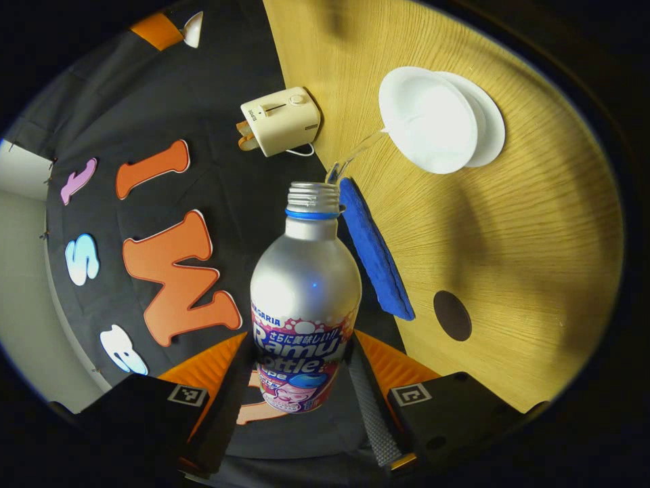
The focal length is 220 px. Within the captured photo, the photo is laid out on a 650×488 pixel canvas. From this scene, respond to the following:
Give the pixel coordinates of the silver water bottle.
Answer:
[305, 292]

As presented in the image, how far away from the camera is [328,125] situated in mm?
405

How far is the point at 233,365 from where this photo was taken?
88 millimetres

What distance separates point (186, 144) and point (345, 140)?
1.548 feet

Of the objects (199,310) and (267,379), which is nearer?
(267,379)

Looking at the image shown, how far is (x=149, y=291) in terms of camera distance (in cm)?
45.0

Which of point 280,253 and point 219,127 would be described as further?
point 219,127

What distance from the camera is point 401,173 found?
10.38 inches

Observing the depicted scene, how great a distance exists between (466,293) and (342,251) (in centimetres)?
21.4

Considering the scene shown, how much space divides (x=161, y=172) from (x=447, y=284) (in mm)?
757

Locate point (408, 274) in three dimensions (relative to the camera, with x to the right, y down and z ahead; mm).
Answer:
(155, 63, 375)

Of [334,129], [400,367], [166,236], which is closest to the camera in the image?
[400,367]

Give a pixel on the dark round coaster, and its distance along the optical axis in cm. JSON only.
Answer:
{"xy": [451, 315], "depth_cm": 26.6}

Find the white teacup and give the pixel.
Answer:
[427,119]

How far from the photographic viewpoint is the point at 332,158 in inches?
19.92

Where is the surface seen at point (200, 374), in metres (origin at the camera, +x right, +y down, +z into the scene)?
(-0.058, 0.072, 0.073)

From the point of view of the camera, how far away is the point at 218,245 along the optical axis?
52.0 cm

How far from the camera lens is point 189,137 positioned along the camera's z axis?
47.8cm

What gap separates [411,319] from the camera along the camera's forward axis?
1.340 ft

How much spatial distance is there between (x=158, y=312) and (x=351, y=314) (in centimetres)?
60.7
